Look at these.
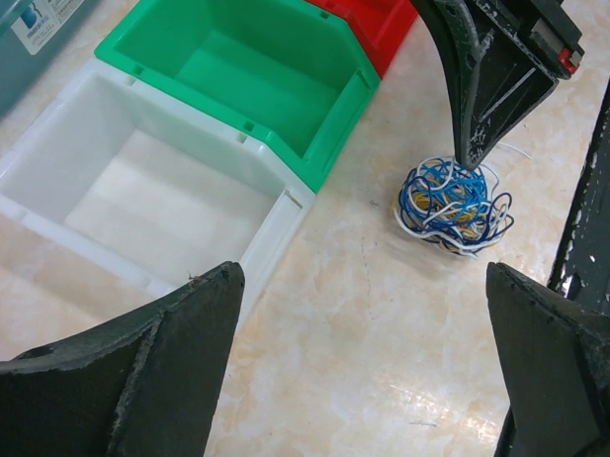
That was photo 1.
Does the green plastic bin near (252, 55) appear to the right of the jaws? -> No.
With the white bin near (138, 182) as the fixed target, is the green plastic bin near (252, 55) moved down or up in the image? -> Down.
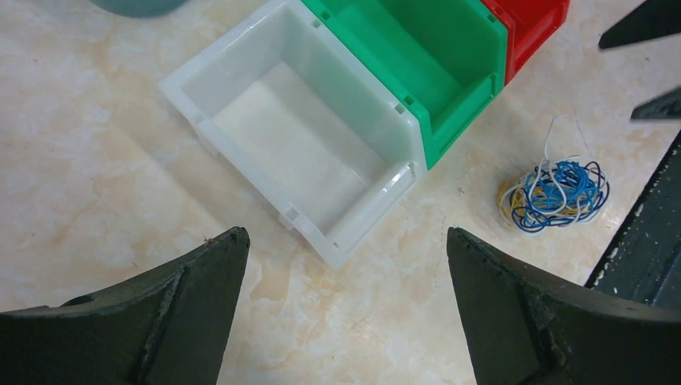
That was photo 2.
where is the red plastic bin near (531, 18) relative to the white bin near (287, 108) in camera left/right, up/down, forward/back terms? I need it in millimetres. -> 257 millimetres right, 113 millimetres up and 54 millimetres forward.
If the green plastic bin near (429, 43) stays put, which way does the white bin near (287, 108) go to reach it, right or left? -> Right.
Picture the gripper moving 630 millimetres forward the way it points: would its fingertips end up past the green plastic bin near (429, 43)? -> Yes.
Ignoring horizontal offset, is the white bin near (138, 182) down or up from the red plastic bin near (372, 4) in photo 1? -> Down.
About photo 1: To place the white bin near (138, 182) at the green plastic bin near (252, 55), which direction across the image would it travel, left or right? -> Right.
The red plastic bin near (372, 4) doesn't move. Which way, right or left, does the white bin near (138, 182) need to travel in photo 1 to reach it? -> Right.
